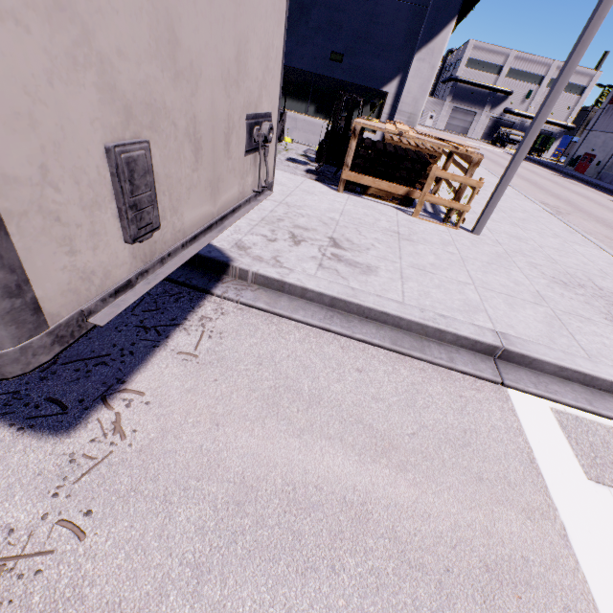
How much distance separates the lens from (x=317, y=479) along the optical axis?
7.56 ft

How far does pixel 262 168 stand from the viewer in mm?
2547

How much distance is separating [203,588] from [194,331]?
2.11 meters

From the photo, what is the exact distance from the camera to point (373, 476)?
241 centimetres

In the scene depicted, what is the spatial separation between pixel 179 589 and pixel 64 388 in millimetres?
1717

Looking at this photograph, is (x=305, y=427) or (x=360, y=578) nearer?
(x=360, y=578)

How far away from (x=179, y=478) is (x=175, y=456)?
164mm

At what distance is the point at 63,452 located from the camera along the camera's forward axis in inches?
82.4

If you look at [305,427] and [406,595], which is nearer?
[406,595]

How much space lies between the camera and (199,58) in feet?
4.56

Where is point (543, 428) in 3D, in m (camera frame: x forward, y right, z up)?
(3.20, 2.47, -1.27)

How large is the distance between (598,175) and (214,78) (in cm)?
5406

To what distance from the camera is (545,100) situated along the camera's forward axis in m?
5.89

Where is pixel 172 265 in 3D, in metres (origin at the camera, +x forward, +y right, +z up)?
(1.52, -0.66, 0.20)

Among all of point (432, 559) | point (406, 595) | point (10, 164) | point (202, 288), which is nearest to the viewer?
point (10, 164)

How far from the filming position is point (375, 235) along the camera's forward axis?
19.6 feet

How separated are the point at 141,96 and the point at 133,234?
50 cm

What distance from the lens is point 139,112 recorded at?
113cm

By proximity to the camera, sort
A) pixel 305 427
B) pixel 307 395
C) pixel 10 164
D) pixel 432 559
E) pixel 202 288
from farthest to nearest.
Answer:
pixel 202 288, pixel 307 395, pixel 305 427, pixel 432 559, pixel 10 164

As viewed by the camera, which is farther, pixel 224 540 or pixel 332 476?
pixel 332 476

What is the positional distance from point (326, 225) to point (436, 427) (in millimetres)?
4044

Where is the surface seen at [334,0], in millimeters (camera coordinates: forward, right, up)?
(10844, 1000, 10827)

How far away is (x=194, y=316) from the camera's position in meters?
3.44
